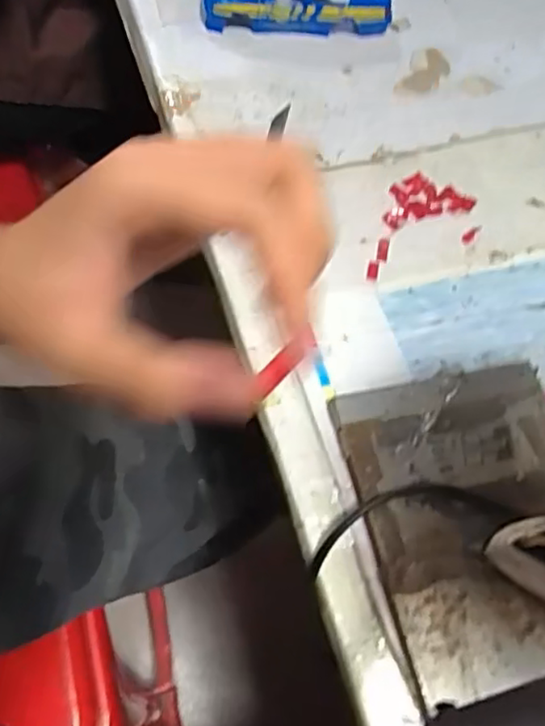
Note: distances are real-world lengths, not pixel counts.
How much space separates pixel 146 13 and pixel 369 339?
11.36 inches

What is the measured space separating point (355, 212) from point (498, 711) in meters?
0.247

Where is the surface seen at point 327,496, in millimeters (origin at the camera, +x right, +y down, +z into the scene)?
(23, 57, 293)

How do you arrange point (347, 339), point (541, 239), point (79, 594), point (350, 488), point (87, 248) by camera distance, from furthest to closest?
point (79, 594) > point (541, 239) > point (347, 339) > point (350, 488) > point (87, 248)

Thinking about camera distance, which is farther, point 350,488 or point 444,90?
point 444,90

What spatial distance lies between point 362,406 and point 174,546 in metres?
0.283

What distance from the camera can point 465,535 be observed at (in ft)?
0.919

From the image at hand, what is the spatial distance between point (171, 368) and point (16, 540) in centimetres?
34.8

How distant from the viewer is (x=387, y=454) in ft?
0.949

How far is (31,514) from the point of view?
0.444 meters

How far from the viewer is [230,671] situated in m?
0.923

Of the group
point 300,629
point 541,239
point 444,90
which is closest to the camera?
point 541,239

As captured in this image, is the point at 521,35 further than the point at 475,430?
Yes

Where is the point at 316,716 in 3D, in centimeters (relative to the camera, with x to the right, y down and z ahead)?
(5.0, 44.2, 88.6)

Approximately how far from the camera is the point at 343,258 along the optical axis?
34.4 centimetres

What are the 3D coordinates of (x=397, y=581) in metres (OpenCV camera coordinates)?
(0.048, 0.084, 0.269)

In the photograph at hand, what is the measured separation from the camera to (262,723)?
2.939ft

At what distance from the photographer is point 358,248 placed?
347 mm

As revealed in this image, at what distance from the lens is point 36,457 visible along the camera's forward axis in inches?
17.78

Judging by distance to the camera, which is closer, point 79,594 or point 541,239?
point 541,239

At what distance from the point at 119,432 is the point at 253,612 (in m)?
0.539

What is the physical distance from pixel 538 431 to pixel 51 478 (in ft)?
1.051

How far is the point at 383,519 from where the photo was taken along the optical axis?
0.279 meters
